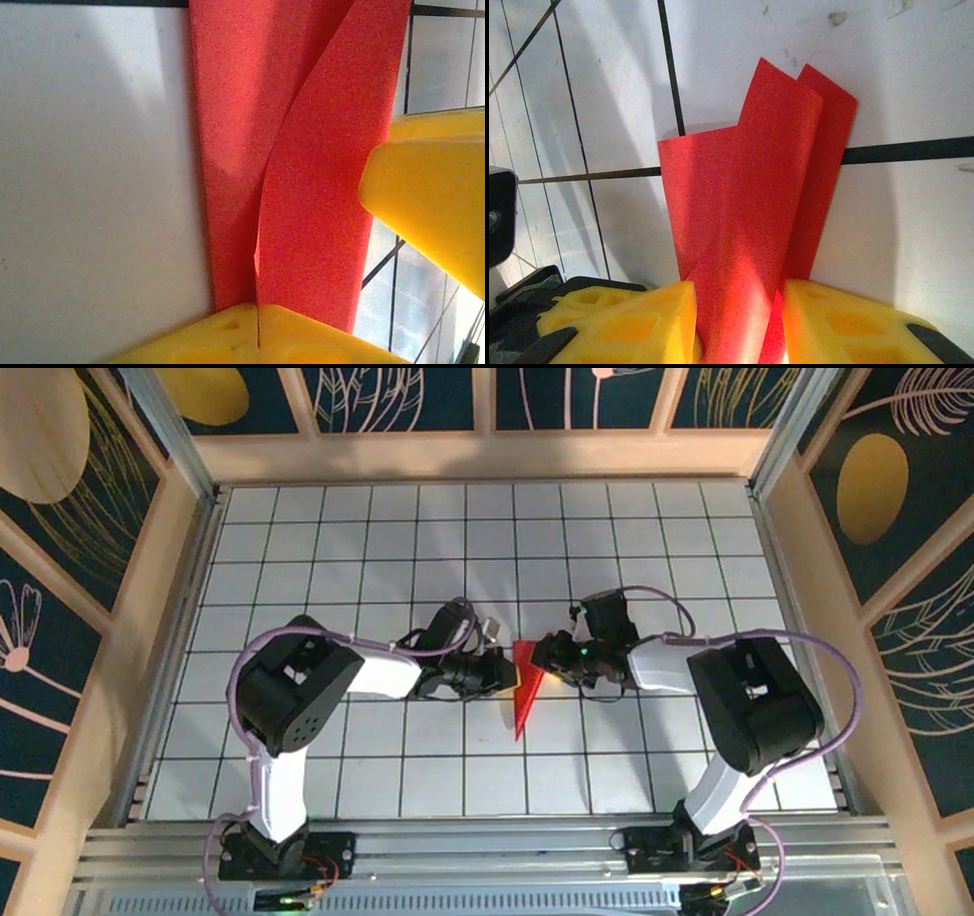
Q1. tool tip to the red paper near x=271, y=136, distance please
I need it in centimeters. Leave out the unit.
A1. 4.4

